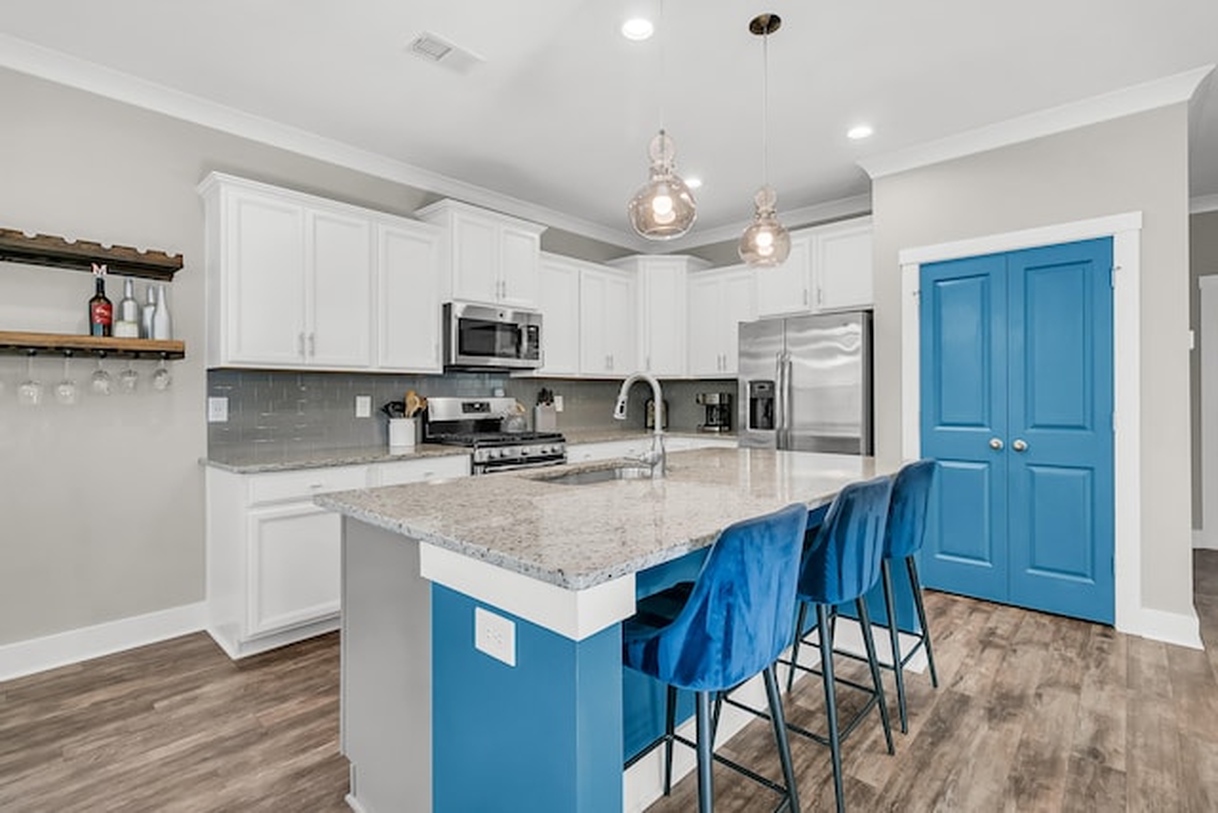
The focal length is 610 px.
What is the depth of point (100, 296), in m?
2.775
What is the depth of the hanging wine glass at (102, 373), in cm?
282.4
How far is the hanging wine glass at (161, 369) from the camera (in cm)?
301.4
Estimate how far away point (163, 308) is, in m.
2.927
